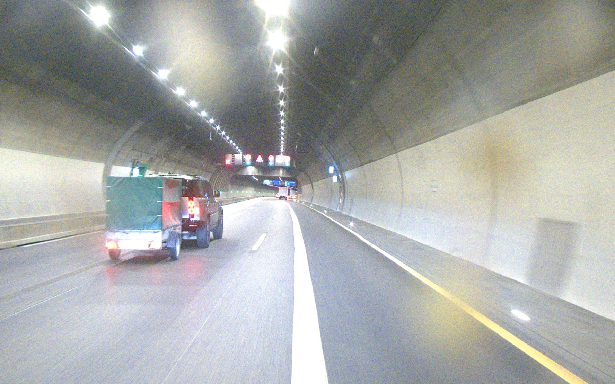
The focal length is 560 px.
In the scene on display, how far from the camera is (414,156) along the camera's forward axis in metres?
19.0

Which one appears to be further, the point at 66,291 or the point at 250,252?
the point at 250,252

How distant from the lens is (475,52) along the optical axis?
10.6 metres

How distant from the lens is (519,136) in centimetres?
1026

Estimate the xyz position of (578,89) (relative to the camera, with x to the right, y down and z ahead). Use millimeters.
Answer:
(3822, -1381, 7868)

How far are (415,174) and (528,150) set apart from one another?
938cm

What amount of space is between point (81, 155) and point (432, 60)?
25435 millimetres

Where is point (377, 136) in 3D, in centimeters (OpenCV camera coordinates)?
(300, -228, 2395)

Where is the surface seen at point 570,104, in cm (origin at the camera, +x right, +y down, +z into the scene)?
(387, -122, 821)

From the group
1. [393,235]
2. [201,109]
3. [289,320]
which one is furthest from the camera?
[201,109]

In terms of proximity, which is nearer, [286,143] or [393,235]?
[393,235]

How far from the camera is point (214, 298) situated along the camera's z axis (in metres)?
8.13

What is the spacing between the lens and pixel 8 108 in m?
22.7

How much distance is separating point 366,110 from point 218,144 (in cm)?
4788

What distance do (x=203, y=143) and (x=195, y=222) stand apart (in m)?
49.4

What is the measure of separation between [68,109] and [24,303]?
72.5 feet

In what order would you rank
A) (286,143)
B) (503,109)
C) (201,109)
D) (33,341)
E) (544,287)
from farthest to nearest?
(286,143) > (201,109) > (503,109) > (544,287) > (33,341)

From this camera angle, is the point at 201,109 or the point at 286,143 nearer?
the point at 201,109

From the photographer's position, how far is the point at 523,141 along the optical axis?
10.2 metres

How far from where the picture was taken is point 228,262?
12152 mm

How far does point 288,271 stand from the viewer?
441 inches

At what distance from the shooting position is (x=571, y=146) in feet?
27.7

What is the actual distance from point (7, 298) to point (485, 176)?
376 inches
